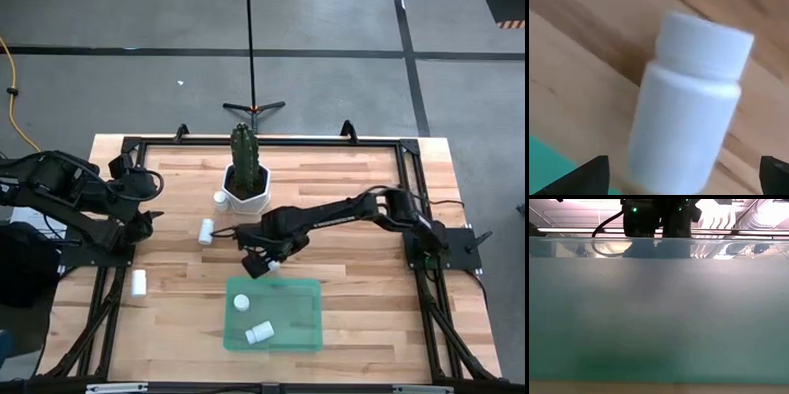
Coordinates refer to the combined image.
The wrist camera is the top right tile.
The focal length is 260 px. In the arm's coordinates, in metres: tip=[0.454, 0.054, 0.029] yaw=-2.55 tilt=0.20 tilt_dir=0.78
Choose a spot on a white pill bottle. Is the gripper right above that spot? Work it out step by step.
White pill bottle: pixel (688, 137)
Going straight down, the gripper lands at: (689, 164)
Error right in the picture ≈ -0.001 m
Error up in the picture ≈ 0.015 m
Picture right, in the arm's axes = (cos(yaw), sin(yaw)) = (cos(-2.55), sin(-2.55)) = (-0.830, -0.558)
Picture up, in the arm's axes = (-sin(yaw), cos(yaw)) = (0.558, -0.830)
Move = error right × picture right + error up × picture up = -0.001 × (-0.830, -0.558) + 0.015 × (0.558, -0.830) = (0.009, -0.012) m
Goal = tip + move = (0.454, 0.054) + (0.009, -0.012) = (0.463, 0.042) m
Distance to move = √(0.009² + (-0.012)²) = 0.015 m
Lined up (within 0.02 m)? 0.015 < 0.02, so yes
